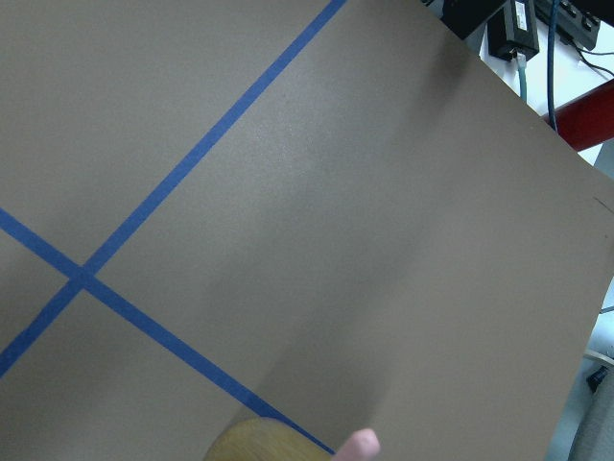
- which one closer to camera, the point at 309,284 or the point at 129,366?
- The point at 129,366
